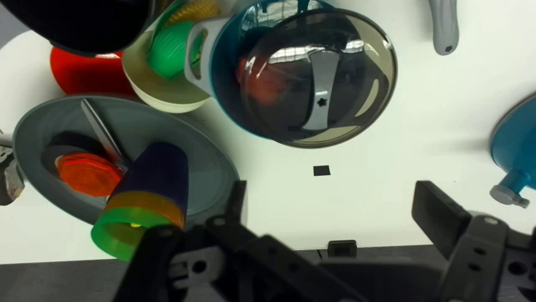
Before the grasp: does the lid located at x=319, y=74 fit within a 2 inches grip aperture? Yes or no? no
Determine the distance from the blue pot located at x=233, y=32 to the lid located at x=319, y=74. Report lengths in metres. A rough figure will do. 0.07
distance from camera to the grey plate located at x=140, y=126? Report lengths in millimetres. 334
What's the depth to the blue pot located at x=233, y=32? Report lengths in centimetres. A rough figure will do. 21
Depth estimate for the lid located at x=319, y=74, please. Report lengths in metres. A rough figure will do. 0.21
